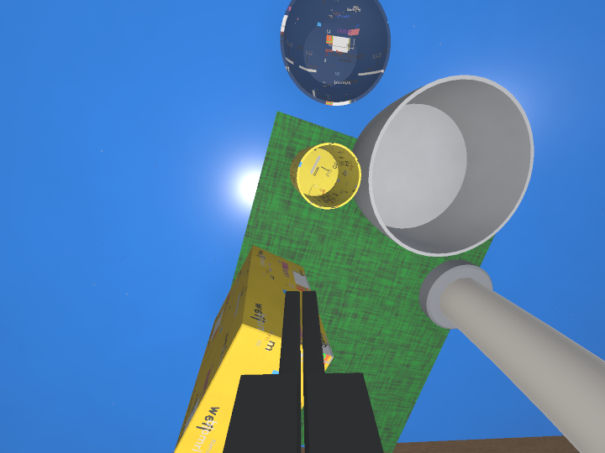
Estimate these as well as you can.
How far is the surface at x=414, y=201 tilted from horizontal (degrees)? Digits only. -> 0
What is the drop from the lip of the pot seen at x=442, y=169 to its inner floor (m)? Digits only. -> 0.070
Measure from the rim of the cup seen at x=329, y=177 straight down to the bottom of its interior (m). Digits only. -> 0.065
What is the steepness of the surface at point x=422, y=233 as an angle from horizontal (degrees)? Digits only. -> 83
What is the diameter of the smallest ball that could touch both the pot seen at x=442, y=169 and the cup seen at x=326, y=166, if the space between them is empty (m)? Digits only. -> 0.005
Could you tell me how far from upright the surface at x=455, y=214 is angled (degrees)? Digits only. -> 8
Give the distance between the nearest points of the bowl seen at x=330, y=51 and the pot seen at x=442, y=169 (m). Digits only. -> 0.020
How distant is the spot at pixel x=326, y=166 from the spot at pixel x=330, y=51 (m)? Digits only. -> 0.108
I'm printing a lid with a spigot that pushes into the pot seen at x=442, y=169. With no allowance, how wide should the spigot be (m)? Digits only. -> 0.146
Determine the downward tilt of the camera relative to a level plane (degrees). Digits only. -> 73
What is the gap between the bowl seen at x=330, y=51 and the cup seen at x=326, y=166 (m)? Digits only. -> 0.036
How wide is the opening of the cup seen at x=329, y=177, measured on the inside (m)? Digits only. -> 0.051
